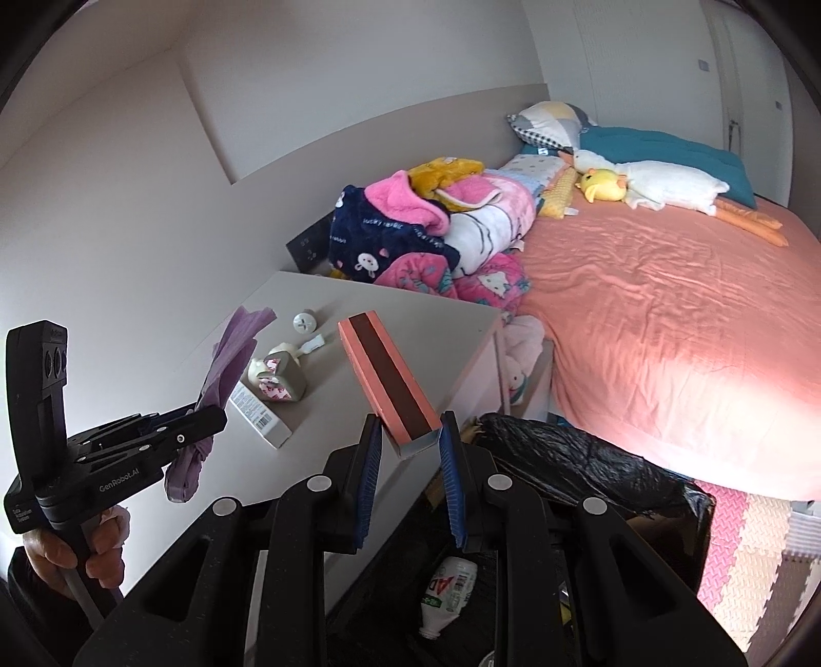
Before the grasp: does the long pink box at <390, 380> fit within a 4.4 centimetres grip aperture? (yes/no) yes
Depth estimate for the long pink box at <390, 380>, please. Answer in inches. 4.9 inches
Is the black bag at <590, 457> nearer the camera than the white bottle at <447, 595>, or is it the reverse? the black bag
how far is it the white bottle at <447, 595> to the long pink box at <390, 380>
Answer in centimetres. 41.7 centimetres
